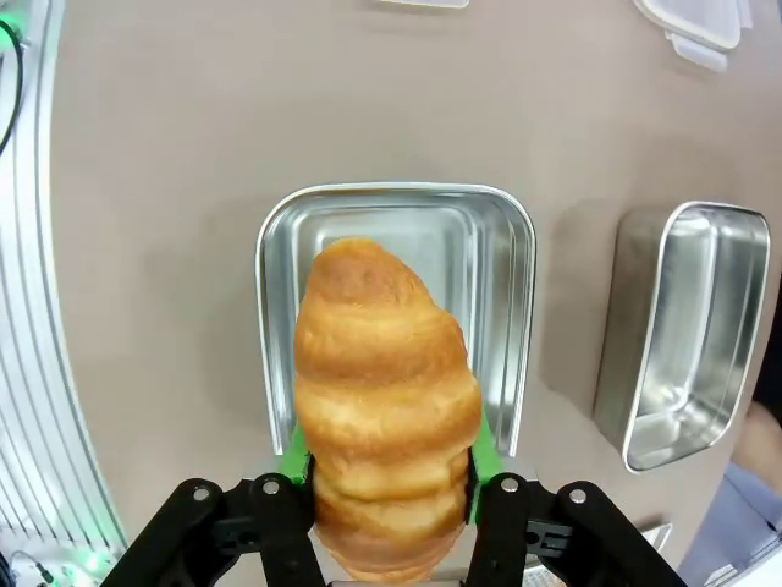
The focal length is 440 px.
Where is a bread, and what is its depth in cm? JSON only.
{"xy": [385, 391], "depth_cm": 10.3}
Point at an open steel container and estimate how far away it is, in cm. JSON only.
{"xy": [501, 295], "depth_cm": 23.2}
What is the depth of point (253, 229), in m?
0.233
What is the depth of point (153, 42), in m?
0.193
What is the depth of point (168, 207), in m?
0.220
